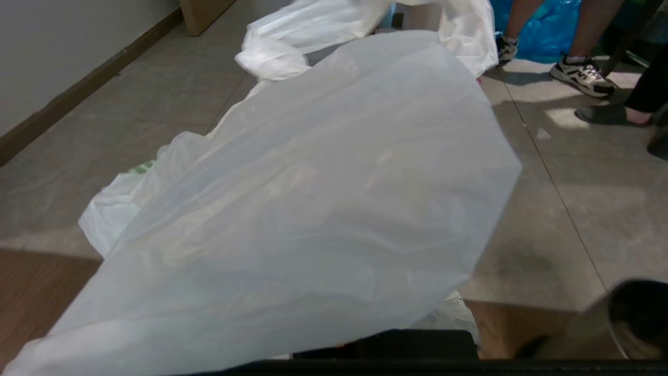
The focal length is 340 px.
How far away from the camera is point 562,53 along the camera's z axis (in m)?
1.743

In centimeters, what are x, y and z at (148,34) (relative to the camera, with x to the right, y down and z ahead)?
(-97.4, -81.5, 175.9)

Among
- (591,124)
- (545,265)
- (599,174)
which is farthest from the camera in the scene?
(591,124)

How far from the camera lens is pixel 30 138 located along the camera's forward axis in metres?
1.187

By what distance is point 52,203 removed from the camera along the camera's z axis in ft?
3.246

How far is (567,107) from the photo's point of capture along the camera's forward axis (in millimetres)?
1423

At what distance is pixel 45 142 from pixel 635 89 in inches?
86.71

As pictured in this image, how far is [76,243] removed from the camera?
89.4 cm

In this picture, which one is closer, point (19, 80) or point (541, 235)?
point (541, 235)

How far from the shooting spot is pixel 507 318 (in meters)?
0.769

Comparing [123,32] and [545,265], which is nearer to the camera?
[545,265]

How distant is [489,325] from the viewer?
2.489 feet

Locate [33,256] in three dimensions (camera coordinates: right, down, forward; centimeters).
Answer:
(-77.2, 17.1, 86.1)

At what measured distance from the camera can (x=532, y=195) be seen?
1044 millimetres

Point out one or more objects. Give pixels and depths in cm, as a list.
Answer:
- steel bin (633, 323): 55.8 cm
- blue bag (543, 31): 170.1 cm

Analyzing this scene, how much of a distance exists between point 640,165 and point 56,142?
205.7cm

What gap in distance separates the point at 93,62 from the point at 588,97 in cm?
215.5

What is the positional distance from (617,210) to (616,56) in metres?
0.970
